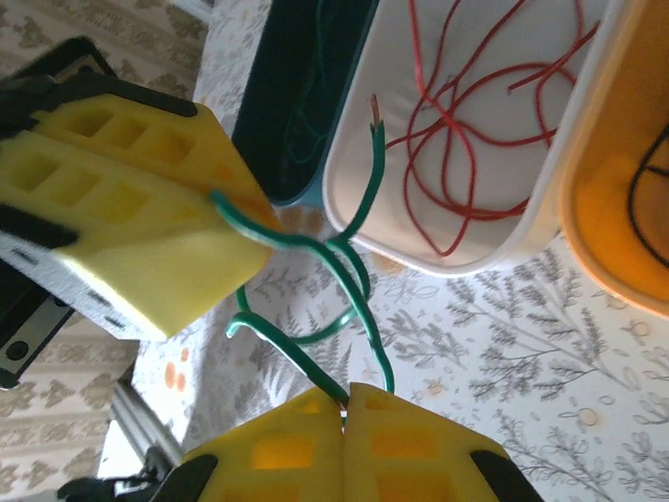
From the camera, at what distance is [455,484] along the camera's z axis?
57 mm

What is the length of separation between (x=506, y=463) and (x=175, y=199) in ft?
0.252

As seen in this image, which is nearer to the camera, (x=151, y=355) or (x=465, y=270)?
(x=465, y=270)

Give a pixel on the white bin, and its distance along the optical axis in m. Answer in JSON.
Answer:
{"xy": [523, 225], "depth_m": 0.194}

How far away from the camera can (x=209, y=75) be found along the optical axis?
2.171 ft

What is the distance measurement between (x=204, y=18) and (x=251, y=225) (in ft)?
2.757

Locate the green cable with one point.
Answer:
[353,261]

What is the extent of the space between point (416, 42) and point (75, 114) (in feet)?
0.885

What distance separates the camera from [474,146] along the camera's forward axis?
0.290 metres

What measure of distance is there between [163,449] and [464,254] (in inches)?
20.44

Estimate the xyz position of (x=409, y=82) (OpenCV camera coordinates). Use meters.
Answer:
(0.057, -0.133, 0.321)

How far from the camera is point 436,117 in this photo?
0.318 m

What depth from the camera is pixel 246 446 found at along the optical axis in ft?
0.218

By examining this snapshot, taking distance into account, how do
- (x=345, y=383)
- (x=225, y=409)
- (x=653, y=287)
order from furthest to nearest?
(x=225, y=409), (x=345, y=383), (x=653, y=287)

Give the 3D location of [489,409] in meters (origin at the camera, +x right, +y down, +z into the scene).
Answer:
(0.096, 0.100, 0.257)

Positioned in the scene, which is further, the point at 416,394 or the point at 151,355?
the point at 151,355

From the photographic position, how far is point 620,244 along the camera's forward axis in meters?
0.202

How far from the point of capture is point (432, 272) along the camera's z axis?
0.227 m

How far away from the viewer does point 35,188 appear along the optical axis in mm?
89
